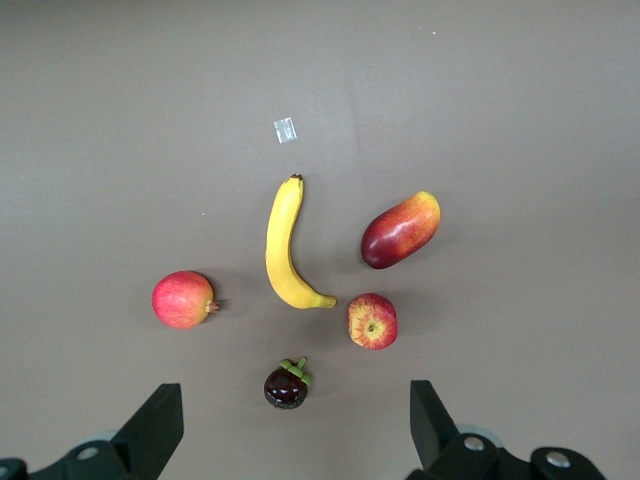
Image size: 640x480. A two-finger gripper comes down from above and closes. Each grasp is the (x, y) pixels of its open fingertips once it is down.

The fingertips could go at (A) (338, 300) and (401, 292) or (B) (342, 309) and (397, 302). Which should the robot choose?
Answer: B

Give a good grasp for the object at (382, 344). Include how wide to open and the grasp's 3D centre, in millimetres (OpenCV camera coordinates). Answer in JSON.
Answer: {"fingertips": [[340, 325], [402, 311]], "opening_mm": 86, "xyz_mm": [66, 101, 527]}

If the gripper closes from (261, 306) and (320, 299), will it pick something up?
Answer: No

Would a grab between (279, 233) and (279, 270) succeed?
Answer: No

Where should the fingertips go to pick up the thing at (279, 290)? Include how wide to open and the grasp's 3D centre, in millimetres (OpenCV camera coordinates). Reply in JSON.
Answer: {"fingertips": [[261, 256], [298, 247]], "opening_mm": 53, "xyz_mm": [-60, 11, 539]}

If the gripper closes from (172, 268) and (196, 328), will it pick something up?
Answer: Yes

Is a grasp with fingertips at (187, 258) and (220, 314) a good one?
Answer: No

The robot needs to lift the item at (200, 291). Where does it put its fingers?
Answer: [[162, 274], [206, 323]]

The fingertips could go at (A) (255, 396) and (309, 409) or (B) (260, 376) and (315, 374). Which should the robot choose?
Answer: B

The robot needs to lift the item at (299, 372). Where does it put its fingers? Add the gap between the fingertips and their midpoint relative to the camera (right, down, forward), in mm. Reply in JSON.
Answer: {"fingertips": [[259, 376], [314, 388]], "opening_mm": 82, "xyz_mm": [-52, 200, 560]}

